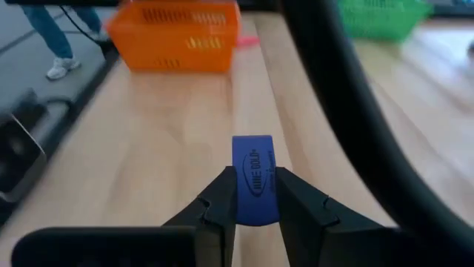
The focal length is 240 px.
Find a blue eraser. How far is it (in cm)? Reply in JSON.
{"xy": [252, 147], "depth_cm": 11.0}
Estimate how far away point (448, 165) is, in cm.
20.6
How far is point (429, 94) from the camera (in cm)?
29.0
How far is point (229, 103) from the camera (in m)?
0.258
